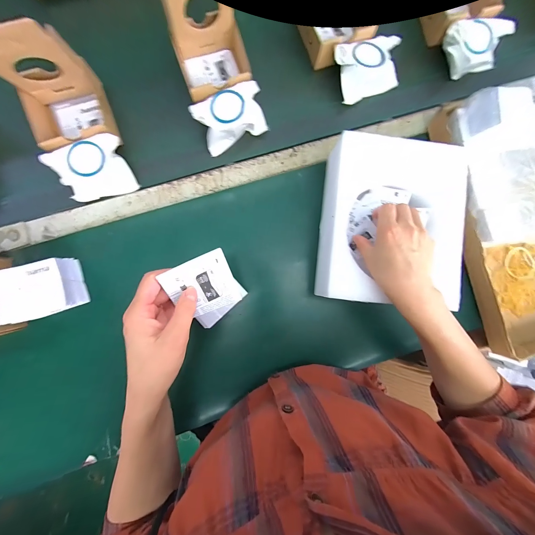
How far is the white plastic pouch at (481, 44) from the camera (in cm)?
41.6
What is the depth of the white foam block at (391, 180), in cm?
36.0
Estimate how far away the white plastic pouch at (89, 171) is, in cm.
37.2
